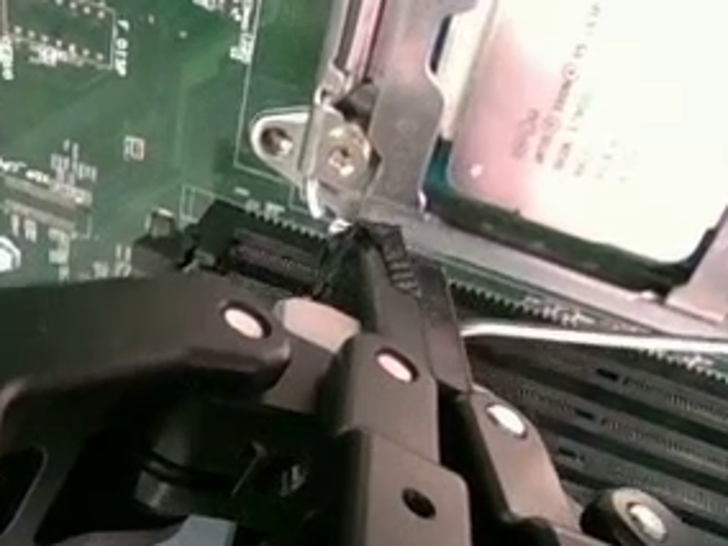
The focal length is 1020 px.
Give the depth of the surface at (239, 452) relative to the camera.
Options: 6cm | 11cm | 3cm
11cm

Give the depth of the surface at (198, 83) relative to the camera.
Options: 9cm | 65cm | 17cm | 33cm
17cm

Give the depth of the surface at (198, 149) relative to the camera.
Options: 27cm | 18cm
18cm

